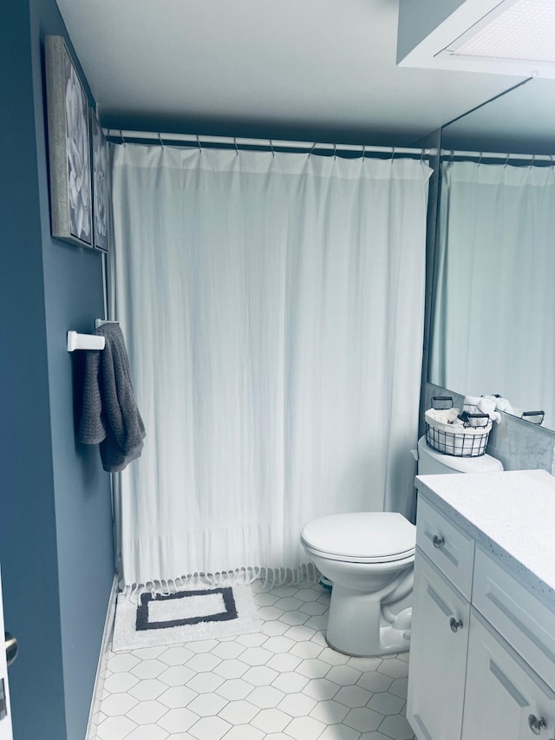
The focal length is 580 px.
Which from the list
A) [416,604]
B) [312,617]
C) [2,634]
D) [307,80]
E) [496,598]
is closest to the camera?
[2,634]

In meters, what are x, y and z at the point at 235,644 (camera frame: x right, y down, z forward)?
(-0.17, 1.14, 2.38)

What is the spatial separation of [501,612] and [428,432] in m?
1.13

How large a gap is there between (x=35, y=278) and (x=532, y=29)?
51.8 inches

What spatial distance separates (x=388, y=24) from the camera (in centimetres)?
165

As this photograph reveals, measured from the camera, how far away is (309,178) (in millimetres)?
2607

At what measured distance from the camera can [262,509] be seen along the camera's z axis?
2.79m

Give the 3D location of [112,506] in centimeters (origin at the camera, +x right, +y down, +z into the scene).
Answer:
(-76, 62, 263)

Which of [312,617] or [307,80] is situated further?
[312,617]

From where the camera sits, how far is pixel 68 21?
1.64m

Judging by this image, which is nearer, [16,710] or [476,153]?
[16,710]

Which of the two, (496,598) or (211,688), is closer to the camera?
(496,598)

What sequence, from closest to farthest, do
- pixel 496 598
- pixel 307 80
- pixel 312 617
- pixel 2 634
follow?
pixel 2 634 → pixel 496 598 → pixel 307 80 → pixel 312 617

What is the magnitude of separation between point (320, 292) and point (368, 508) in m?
1.11

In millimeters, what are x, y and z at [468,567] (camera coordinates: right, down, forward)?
(481, 497, 1447)

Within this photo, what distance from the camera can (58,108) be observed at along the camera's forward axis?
141cm

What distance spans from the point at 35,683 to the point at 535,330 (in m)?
1.86

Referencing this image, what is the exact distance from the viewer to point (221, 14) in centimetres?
161

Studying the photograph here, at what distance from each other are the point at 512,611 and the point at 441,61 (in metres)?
1.37

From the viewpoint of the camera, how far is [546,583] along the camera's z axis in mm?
1140

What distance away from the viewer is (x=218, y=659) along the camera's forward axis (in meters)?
2.29

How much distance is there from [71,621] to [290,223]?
183 cm

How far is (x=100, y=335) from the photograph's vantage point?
192 cm
